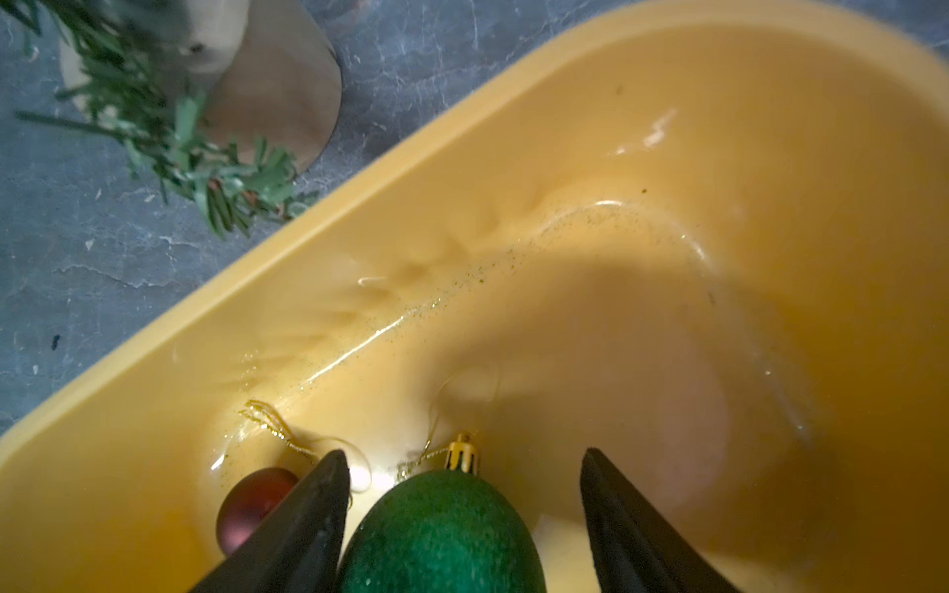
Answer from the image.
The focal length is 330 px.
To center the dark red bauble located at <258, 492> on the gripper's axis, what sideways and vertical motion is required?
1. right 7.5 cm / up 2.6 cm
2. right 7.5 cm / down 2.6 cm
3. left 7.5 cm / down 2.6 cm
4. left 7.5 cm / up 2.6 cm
3
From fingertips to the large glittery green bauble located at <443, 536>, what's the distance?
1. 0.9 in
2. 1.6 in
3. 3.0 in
1
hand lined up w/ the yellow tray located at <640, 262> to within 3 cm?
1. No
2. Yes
1
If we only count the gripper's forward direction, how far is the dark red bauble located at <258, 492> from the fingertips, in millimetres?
12 mm
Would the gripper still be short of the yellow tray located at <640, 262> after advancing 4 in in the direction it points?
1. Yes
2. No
2
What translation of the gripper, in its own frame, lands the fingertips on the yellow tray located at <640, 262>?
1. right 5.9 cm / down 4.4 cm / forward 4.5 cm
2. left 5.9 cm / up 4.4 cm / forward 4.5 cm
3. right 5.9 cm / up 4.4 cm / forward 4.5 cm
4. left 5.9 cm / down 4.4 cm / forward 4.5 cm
3
